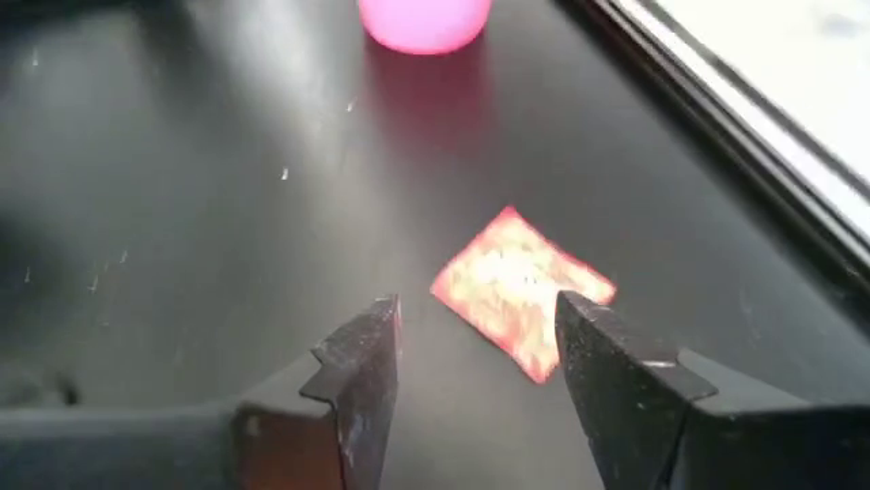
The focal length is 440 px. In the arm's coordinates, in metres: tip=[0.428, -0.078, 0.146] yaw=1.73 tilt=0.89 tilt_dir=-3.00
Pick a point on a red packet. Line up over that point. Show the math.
Red packet: pixel (517, 294)
Where the gripper would land: (449, 415)
Gap right in the image ≈ 0.042 m
Gap up in the image ≈ 0.069 m
Image right, in the arm's axes = (cos(yaw), sin(yaw)) = (cos(1.73), sin(1.73)) = (-0.159, 0.987)
Image up, in the arm's axes = (-sin(yaw), cos(yaw)) = (-0.987, -0.159)
Move = gap right × image right + gap up × image up = 0.042 × (-0.159, 0.987) + 0.069 × (-0.987, -0.159) = (-0.075, 0.030) m
Goal = tip + move = (0.428, -0.078) + (-0.075, 0.030) = (0.353, -0.048) m
Length of the move = √((-0.075)² + 0.030²) = 0.081 m
Lined up already (within 0.02 m)? 0.081 ≥ 0.02, so no
